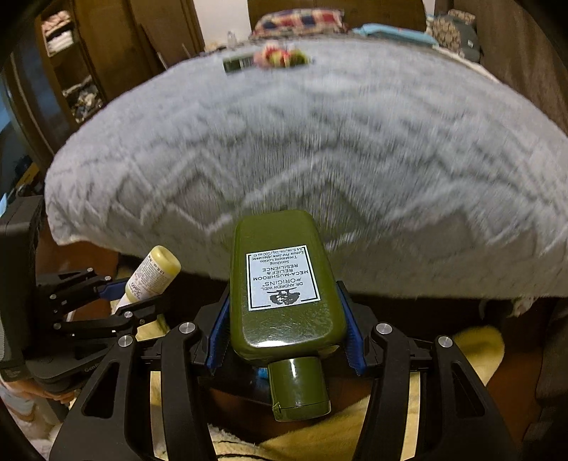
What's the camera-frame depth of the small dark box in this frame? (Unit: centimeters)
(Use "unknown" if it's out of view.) 26.1
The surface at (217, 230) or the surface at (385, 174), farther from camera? surface at (217, 230)
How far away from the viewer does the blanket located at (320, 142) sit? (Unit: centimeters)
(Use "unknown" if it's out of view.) 13.2
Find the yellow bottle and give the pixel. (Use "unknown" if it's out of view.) (153, 277)
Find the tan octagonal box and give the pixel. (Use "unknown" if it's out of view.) unknown
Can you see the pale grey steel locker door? no
